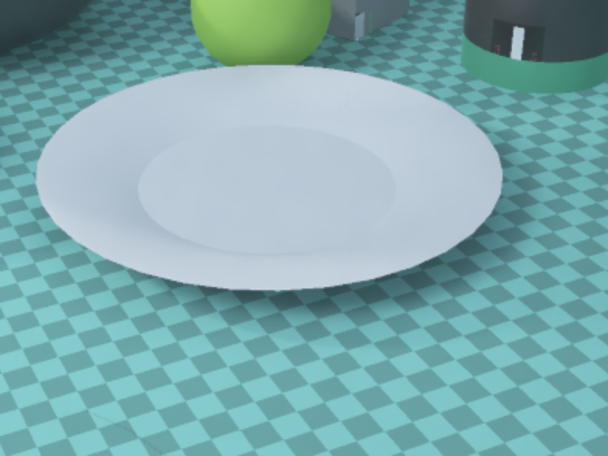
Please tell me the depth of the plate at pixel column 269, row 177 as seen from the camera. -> Roughly 0.455 m
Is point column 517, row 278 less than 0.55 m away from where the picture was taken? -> Yes
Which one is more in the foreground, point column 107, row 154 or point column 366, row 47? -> Point column 107, row 154
